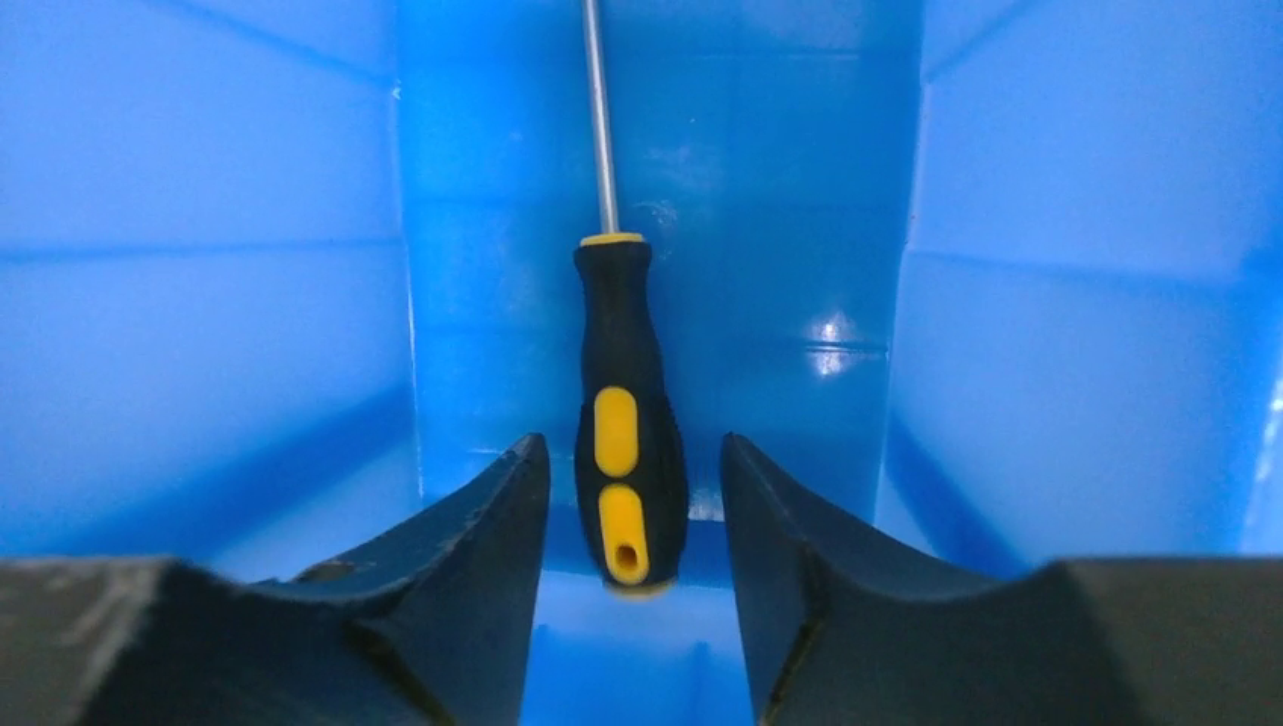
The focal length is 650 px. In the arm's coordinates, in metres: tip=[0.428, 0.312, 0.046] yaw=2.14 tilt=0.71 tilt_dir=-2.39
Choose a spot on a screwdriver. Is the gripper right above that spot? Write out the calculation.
Screwdriver: pixel (630, 468)
Going straight down, the gripper lands at: (635, 447)
Error right in the image: about -0.001 m
Error up in the image: about -0.003 m
Image right, in the arm's axes = (cos(yaw), sin(yaw)) = (cos(2.14), sin(2.14)) = (-0.539, 0.842)
Image up, in the arm's axes = (-sin(yaw), cos(yaw)) = (-0.842, -0.539)
Move = error right * image right + error up * image up = -0.001 * (-0.539, 0.842) + (-0.003) * (-0.842, -0.539) = (0.003, 0.001) m
New position = tip + move = (0.428, 0.312) + (0.003, 0.001) = (0.431, 0.313) m
Distance to move = sqrt(0.003^2 + 0.001^2) = 0.003 m
Lined up (within 0.02 m)? 0.003 < 0.02, so yes
